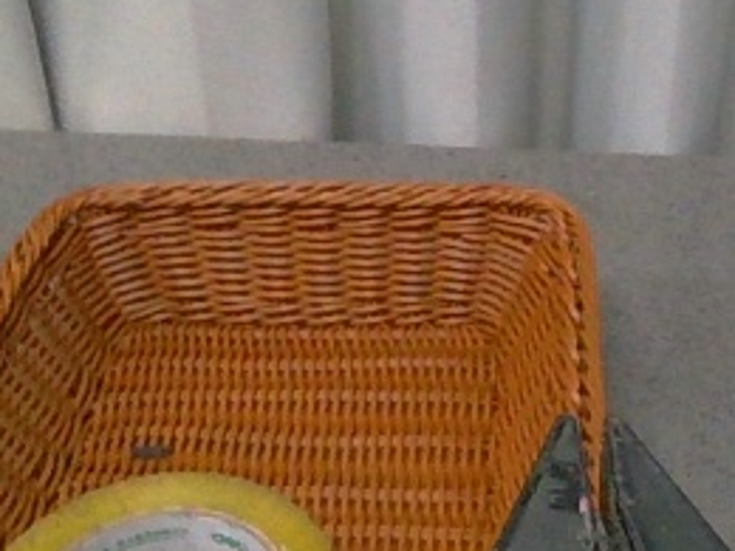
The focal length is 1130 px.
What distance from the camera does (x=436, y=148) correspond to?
2.257 ft

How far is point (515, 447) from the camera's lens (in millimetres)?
431

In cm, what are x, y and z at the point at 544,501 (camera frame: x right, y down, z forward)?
(1.3, 1.7, 8.4)

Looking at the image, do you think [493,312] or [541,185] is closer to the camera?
[493,312]

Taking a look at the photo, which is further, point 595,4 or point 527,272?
point 595,4

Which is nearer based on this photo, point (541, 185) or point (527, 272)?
point (527, 272)

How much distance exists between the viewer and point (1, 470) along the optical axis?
0.44 metres

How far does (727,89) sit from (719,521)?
0.32m

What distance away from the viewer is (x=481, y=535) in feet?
1.37

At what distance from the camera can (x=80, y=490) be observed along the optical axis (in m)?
0.45

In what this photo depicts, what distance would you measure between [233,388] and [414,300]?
0.296 feet

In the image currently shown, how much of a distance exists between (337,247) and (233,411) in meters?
0.09

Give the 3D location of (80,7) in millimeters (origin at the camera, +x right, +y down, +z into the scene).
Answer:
(-167, -158, 666)

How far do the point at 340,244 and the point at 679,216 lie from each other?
0.679ft

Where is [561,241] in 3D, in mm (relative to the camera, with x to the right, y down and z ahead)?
(81, -15, 467)

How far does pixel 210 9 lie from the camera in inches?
25.13

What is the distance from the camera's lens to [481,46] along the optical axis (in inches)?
25.12

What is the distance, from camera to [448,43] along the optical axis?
2.112 feet

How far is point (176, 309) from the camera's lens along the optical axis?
531mm

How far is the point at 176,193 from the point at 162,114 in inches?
7.68

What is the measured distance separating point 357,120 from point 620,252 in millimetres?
202
